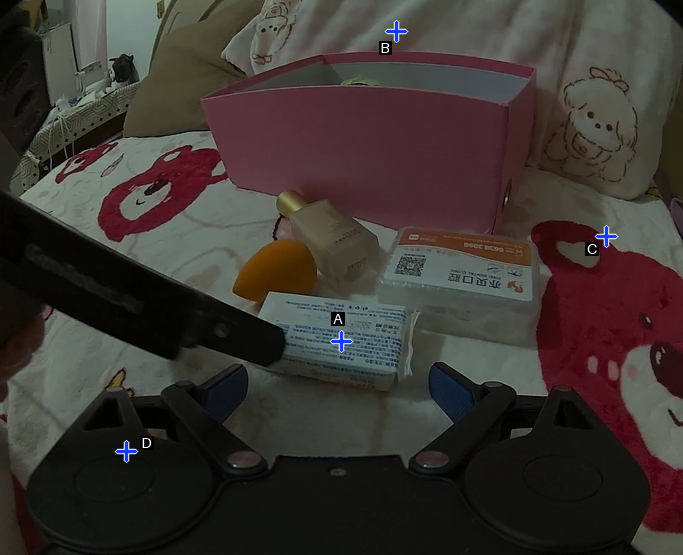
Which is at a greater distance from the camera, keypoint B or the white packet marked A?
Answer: Keypoint B
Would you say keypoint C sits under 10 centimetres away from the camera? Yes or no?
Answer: No
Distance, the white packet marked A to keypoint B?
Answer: 38.3 centimetres
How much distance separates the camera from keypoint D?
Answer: 5.0 centimetres
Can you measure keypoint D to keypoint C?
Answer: 31.0 centimetres
